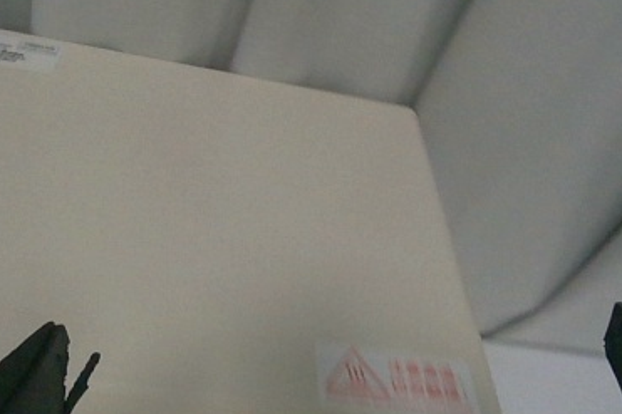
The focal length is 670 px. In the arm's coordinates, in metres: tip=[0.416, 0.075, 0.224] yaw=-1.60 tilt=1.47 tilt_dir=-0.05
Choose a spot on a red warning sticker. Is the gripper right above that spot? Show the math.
Red warning sticker: pixel (399, 377)
Going straight down, the gripper lands: below the image
Gap right in the image ≈ 0.062 m
Gap up in the image ≈ 0.072 m
Image right, in the arm's axes = (cos(yaw), sin(yaw)) = (cos(-1.60), sin(-1.60)) = (-0.029, -1.000)
Image up, in the arm's axes = (-sin(yaw), cos(yaw)) = (1.000, -0.029)
Move = gap right × image right + gap up × image up = 0.062 × (-0.029, -1.000) + 0.072 × (1.000, -0.029) = (0.070, -0.064) m
Goal = tip + move = (0.416, 0.075) + (0.070, -0.064) = (0.486, 0.011) m
Length of the move = √(0.070² + (-0.064)²) = 0.095 m
Lined up (within 0.02 m)? 0.095 ≥ 0.02, so no
